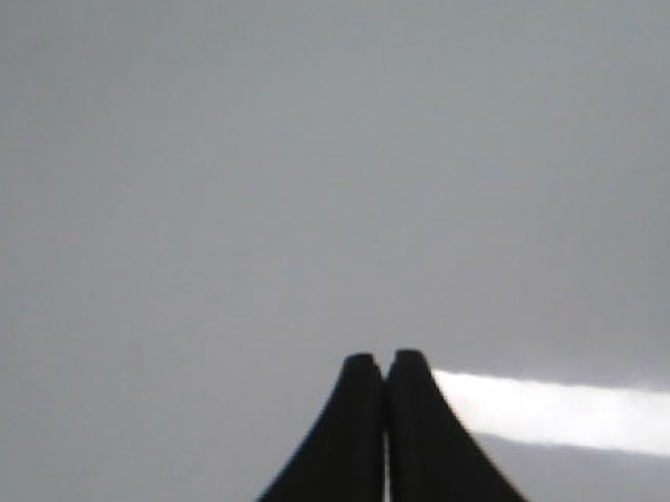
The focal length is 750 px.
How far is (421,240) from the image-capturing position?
1.176 feet

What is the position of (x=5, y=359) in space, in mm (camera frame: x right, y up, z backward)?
(-148, -48, -356)

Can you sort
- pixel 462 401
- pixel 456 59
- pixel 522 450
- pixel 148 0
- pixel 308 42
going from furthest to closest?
pixel 148 0 > pixel 308 42 > pixel 456 59 > pixel 462 401 > pixel 522 450

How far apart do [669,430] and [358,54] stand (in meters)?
0.305

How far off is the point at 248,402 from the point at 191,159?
0.179 metres

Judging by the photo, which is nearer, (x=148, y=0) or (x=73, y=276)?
(x=73, y=276)

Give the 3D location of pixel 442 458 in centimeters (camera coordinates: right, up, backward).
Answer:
(1.2, -2.2, -8.3)

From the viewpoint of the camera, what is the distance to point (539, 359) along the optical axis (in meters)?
0.301

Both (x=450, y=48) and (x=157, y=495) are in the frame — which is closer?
(x=157, y=495)

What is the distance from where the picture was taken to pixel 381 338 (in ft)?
1.059

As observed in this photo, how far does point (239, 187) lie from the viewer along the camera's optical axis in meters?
0.415

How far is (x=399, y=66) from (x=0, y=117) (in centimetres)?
26.5

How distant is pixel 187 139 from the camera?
1.498ft

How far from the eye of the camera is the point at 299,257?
1.201ft

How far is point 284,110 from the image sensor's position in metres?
0.460

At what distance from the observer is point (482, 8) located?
49.6cm

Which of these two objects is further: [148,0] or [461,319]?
[148,0]

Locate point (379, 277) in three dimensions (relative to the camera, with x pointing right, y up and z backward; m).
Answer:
(0.021, -0.012, -0.347)

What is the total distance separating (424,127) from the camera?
42.4cm

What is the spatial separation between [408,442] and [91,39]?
1.772ft

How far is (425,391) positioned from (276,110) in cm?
37.9

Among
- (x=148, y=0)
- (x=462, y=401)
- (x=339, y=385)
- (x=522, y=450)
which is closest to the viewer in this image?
(x=339, y=385)

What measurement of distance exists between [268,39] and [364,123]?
0.414 feet
